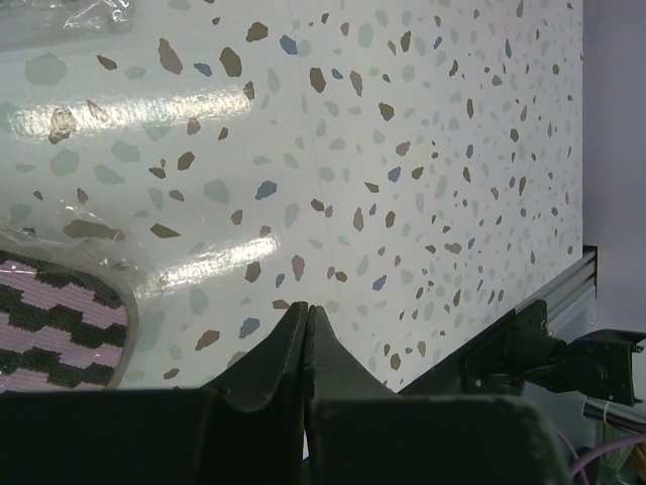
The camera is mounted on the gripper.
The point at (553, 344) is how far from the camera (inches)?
18.3 in
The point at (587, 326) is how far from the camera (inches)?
27.3 in
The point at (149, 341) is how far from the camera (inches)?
9.9 in
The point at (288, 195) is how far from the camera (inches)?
11.9 in
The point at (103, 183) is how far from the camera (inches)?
8.9 in
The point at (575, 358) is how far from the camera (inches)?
16.5 in
